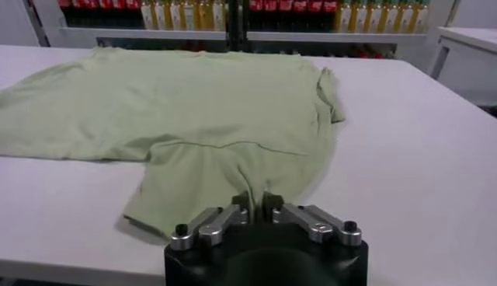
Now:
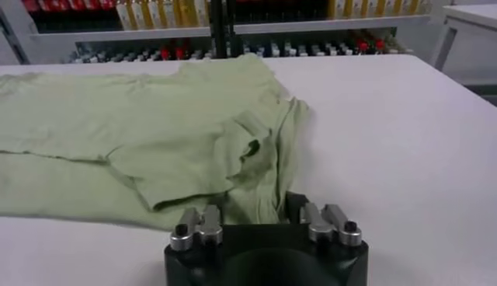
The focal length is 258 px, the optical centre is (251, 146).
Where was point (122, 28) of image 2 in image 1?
[144, 27]
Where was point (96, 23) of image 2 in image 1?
[121, 21]
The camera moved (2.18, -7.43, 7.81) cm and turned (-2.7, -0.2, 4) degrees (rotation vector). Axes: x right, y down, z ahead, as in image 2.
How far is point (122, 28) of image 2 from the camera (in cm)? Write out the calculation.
Same point in image 1: (144, 27)
Lens distortion: small
Corrected for the turn = (144, 27) rotated by (2.7, 0.2, -4) degrees = (134, 20)
Disparity in x = 134 - 122 = 12 px
Pixels from centre = 134 - 251 = -117 px
Depth = (focal length * move right - pixels from centre * move ahead) / disparity = (258 * 2.18 - (-117) * 7.81) / 12 = (562.44 - (-913.77)) / 12 = 1476.21 / 12 = 123.0 cm
